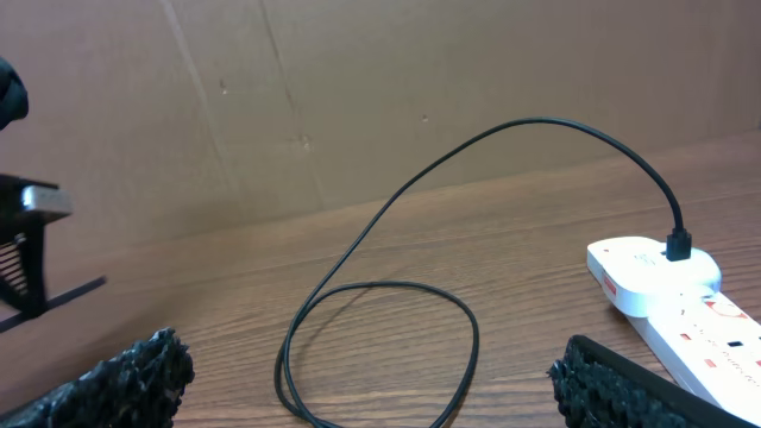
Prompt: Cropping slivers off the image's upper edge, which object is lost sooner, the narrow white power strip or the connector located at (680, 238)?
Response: the connector

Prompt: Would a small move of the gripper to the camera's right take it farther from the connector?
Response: no

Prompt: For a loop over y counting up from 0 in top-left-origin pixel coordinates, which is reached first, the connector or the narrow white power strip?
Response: the connector

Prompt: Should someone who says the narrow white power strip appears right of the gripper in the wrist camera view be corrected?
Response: no

